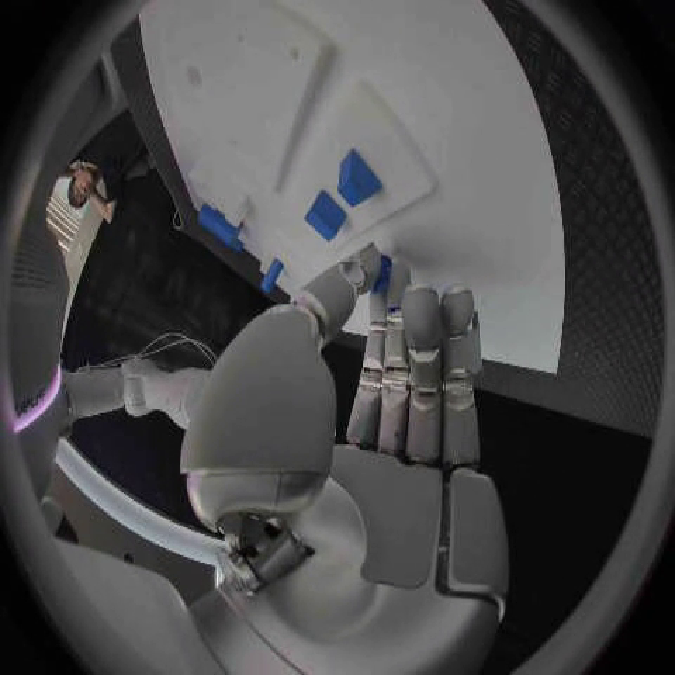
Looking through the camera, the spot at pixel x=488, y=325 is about 12.8 cm away.
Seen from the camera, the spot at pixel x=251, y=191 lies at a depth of 15.5 cm.
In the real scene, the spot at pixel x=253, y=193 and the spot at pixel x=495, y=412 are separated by 36.6 cm, point to point.
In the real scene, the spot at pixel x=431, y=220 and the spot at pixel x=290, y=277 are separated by 21.6 cm, point to point.
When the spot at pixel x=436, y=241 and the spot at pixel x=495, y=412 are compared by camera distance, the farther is the spot at pixel x=495, y=412.
